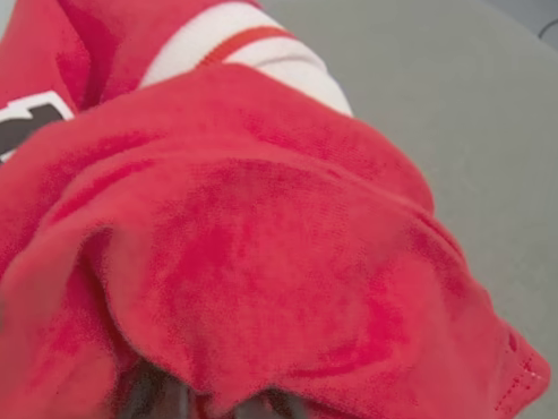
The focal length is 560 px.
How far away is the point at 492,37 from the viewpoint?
59.4 centimetres

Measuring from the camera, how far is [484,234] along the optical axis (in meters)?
0.424

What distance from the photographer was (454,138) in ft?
1.575

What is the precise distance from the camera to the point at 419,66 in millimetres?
533

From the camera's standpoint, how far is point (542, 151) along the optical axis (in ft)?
1.643

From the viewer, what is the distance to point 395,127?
471 millimetres

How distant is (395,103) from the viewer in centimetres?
49.1
